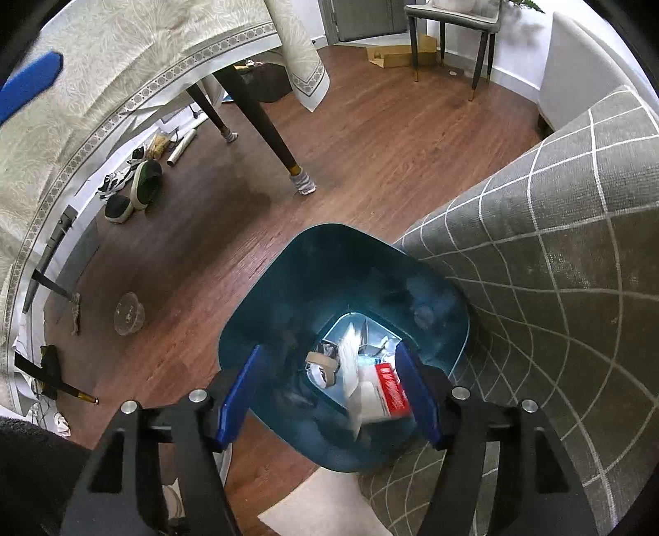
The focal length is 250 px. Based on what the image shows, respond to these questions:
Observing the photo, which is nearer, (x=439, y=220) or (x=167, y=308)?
(x=439, y=220)

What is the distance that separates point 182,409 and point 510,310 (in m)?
0.20

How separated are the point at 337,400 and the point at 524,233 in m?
0.45

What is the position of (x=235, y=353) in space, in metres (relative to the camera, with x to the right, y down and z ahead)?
(-0.111, 0.090, 0.280)

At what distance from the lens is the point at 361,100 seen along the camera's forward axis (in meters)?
0.88

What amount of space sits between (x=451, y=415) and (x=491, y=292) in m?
0.13

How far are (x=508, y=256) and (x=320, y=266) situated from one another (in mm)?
268

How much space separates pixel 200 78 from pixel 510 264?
17.48 inches

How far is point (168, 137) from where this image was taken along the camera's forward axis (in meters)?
1.03

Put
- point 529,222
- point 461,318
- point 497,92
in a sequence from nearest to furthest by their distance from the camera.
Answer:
point 529,222 → point 461,318 → point 497,92

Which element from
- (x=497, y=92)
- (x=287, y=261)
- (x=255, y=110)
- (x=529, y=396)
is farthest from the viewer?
(x=497, y=92)

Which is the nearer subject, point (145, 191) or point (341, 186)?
point (341, 186)

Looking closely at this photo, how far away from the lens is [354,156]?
733mm

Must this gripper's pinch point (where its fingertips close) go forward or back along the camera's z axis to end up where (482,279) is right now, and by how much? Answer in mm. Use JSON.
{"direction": "forward", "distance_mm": 36}

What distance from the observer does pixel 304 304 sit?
400 millimetres

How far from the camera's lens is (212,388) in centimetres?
7.9

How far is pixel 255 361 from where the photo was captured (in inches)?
4.02

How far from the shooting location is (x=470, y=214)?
0.461 feet

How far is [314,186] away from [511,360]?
0.65 m

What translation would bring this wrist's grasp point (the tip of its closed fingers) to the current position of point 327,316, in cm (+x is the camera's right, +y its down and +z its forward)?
(-0.3, 4.0, 37.2)

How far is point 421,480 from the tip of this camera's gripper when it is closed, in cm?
13.2

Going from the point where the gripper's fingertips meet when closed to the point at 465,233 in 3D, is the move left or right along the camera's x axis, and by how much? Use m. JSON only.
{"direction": "right", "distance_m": 0.091}

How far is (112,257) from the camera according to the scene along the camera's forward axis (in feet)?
2.58

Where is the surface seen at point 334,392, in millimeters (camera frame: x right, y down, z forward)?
(12, 224, 463)

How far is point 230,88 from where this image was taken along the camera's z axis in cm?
37.2

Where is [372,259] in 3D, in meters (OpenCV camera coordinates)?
(0.055, -0.023, 0.318)

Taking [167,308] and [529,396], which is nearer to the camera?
[529,396]
